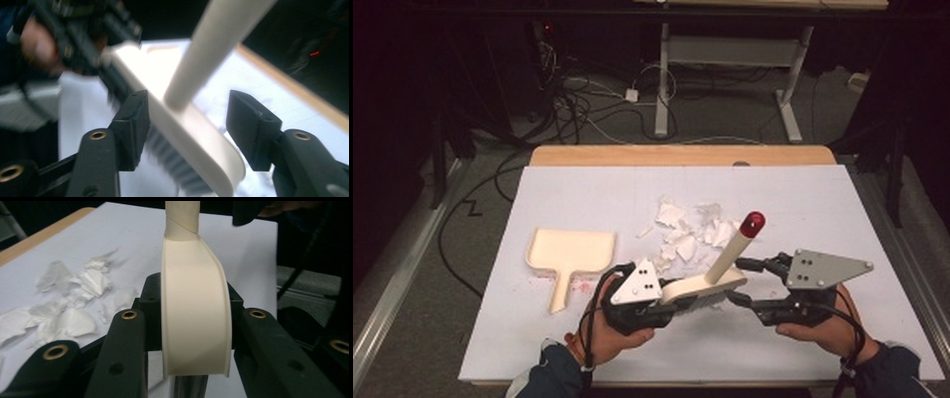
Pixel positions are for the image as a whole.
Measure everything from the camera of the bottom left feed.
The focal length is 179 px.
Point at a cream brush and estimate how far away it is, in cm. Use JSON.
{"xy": [196, 312], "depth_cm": 7.2}
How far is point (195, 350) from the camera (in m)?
0.072
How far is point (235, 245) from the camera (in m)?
0.379
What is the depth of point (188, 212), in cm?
9.3
